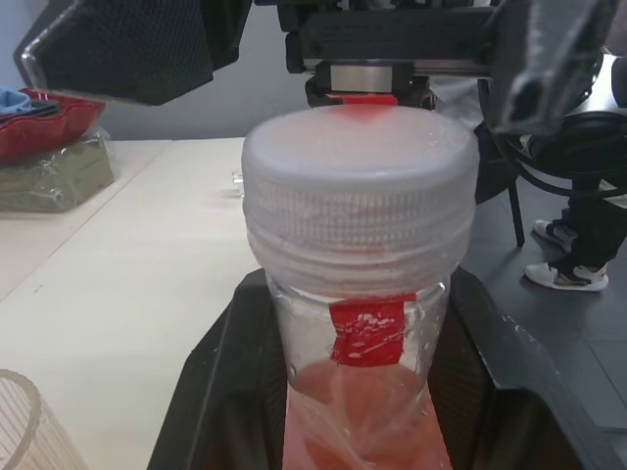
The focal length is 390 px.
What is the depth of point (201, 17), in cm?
8.8
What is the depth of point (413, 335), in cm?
6.3
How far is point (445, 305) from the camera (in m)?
0.067
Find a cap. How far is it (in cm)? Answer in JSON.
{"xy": [343, 211], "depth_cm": 5.0}
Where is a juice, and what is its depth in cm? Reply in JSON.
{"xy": [356, 418], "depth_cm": 7.3}
